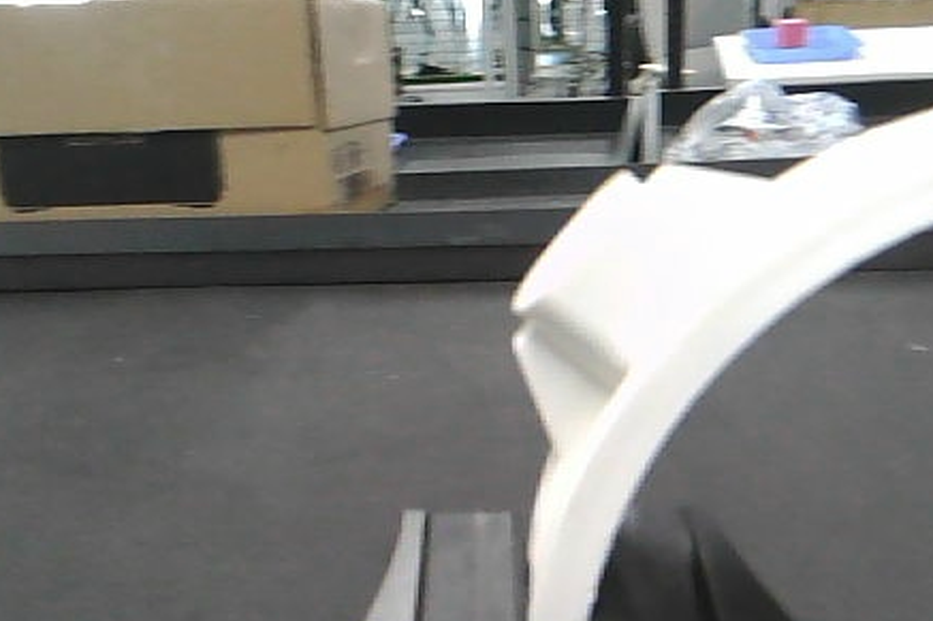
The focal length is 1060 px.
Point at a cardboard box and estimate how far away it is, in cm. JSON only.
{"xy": [304, 167], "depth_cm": 105.5}
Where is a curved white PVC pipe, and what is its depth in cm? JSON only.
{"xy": [677, 263], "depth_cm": 9.0}
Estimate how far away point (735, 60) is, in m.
2.161
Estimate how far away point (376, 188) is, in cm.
119.6
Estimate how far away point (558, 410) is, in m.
0.100
